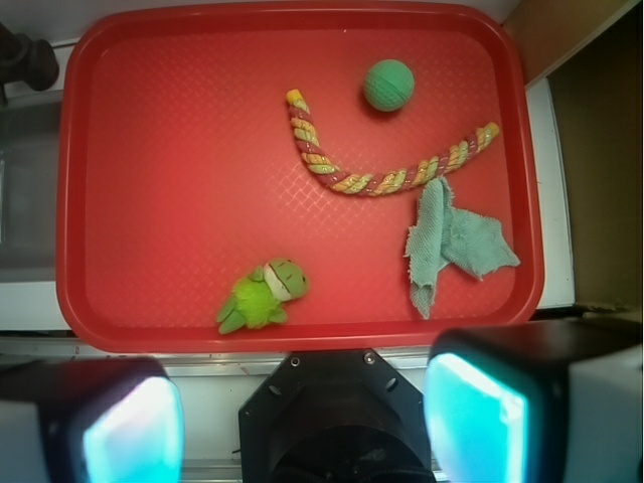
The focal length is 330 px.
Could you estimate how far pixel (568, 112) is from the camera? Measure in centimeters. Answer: approx. 27.8 cm
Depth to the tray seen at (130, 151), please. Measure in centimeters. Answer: approx. 28.3 cm
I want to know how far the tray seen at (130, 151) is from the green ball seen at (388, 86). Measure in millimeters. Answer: approx. 225 mm
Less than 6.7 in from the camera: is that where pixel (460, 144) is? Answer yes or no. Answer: no
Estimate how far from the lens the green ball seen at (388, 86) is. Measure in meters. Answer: approx. 0.261 m
